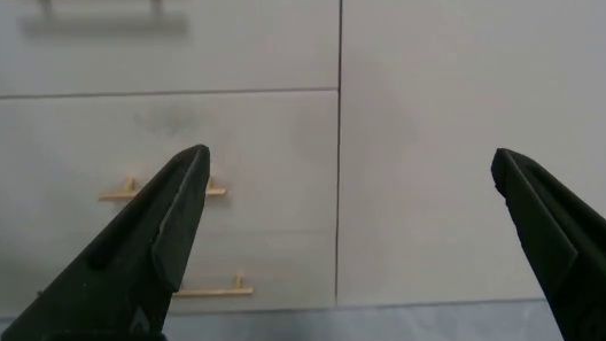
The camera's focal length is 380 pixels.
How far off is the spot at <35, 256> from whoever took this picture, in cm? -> Approx. 57.4 centimetres.
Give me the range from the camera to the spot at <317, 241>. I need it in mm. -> Approx. 555 millimetres.
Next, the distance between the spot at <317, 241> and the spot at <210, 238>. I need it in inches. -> Approx. 6.0 inches.
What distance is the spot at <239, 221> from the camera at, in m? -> Approx. 0.516 metres.
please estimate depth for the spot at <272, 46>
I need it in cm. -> Approx. 34.8 centimetres.
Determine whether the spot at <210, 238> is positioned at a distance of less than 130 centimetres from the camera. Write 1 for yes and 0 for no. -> 1
